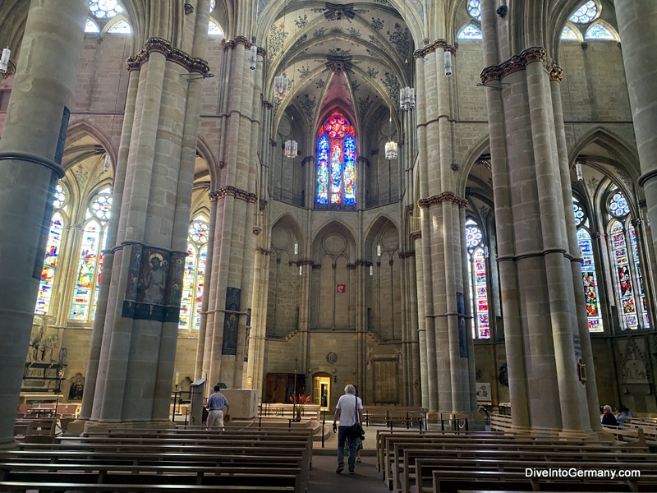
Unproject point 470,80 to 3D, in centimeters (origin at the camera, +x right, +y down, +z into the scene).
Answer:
(703, -816, 2447)

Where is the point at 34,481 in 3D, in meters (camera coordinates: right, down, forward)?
(-3.05, 2.43, 5.14)

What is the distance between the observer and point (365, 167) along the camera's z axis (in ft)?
126

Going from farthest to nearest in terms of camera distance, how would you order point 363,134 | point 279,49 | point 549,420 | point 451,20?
point 363,134 → point 279,49 → point 451,20 → point 549,420

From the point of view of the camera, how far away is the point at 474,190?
32.5 metres

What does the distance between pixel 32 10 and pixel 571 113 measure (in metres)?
22.2

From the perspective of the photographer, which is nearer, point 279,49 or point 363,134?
point 279,49

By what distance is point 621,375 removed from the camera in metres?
27.1

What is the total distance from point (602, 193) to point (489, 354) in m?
12.1

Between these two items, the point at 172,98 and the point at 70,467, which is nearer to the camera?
the point at 70,467

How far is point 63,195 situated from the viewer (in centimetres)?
3089

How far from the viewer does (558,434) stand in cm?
1067

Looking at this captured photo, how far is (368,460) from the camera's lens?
11.2m

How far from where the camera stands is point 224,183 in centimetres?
2209

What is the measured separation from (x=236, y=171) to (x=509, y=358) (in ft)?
48.6

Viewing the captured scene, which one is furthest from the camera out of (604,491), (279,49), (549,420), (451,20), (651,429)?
(279,49)

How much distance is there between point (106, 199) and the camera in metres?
32.6

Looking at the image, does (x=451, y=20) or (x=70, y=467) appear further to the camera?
(x=451, y=20)

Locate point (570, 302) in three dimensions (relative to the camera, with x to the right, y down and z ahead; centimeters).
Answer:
(564, 131, 1156)

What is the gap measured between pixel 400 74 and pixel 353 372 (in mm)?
20469

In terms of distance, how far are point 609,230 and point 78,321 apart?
106 ft

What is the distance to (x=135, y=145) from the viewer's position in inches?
499

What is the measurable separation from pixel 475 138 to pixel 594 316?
13.7m
